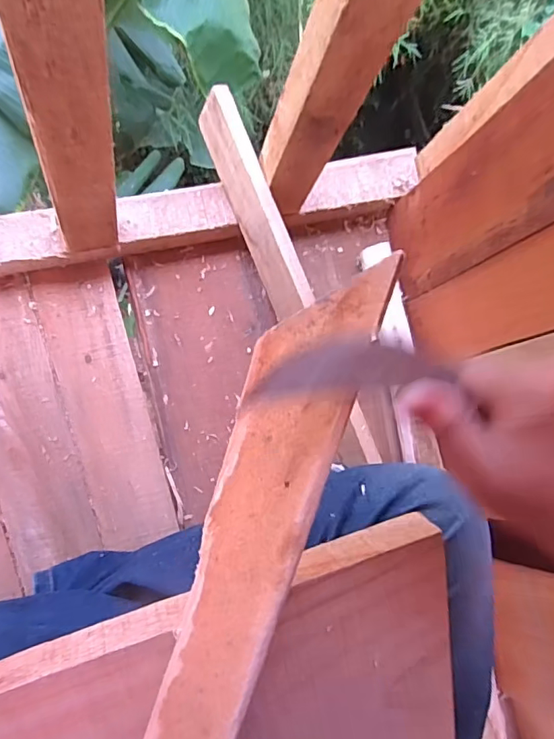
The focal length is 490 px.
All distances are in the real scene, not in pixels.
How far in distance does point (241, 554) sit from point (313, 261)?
45.4 centimetres

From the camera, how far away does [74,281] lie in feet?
1.76

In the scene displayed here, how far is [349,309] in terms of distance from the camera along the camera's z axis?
21.0 centimetres

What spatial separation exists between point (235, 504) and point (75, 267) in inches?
16.08

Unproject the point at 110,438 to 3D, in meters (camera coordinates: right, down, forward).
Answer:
(-0.185, 0.079, 0.518)

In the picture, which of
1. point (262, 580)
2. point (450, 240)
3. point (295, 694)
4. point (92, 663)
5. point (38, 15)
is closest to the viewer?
point (262, 580)

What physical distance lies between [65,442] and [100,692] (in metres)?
0.30

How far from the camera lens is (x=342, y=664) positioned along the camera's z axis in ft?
1.01

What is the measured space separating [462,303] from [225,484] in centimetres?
41.9

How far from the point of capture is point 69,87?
0.32 metres

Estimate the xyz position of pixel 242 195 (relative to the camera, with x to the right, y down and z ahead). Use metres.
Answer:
(-0.040, -0.167, 0.536)

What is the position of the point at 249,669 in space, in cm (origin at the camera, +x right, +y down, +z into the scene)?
(-1.3, 14.7, 21.8)

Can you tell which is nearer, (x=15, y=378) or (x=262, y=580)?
(x=262, y=580)

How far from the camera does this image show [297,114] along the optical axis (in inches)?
17.30

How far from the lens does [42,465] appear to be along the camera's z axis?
0.49 meters

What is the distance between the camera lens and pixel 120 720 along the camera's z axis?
0.834ft

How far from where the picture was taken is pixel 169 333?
1.842ft

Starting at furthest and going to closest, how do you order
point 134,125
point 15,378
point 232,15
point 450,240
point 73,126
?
point 134,125
point 232,15
point 450,240
point 15,378
point 73,126

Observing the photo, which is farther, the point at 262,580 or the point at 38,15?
the point at 38,15

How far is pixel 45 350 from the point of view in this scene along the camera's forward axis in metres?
0.51

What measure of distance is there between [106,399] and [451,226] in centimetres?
39.5

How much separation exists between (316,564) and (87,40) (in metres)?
0.33

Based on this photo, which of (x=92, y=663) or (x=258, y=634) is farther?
(x=92, y=663)
